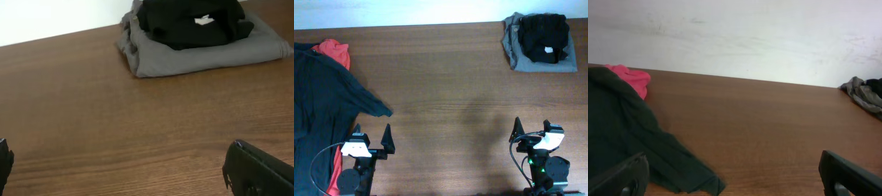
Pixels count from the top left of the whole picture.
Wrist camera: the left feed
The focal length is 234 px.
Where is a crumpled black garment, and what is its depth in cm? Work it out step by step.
Location: (192, 9)
Edge pixels: (143, 30), (240, 5)
Apparent size = sqrt((240 - 143)^2 + (30 - 5)^2) = 100 px
True size: about 19.2 cm
Distance from the camera = focal length * true size / apparent size = 234 * 19.2 / 100 = 44.9 cm
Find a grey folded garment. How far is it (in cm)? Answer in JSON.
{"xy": [205, 54], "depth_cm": 38.3}
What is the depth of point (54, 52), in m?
0.543
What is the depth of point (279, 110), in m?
0.303
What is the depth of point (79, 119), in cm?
35.1
